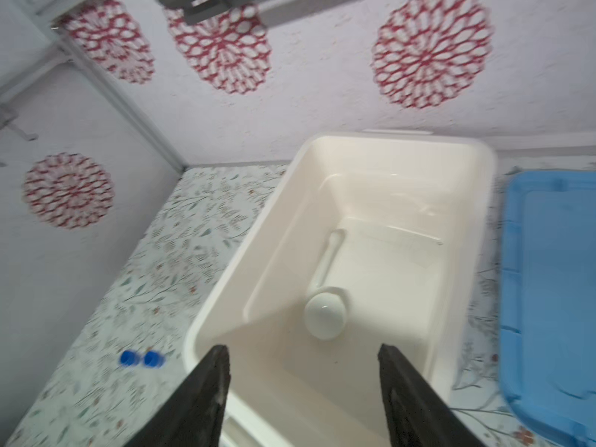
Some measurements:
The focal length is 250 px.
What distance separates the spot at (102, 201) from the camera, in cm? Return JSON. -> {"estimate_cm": 68}
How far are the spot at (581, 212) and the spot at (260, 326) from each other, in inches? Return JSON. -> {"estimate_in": 19}
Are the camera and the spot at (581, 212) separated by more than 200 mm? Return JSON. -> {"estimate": true}
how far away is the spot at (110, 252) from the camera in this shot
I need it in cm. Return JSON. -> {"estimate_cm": 70}
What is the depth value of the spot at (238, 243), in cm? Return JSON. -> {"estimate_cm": 56}
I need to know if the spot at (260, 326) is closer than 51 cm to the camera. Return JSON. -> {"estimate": true}
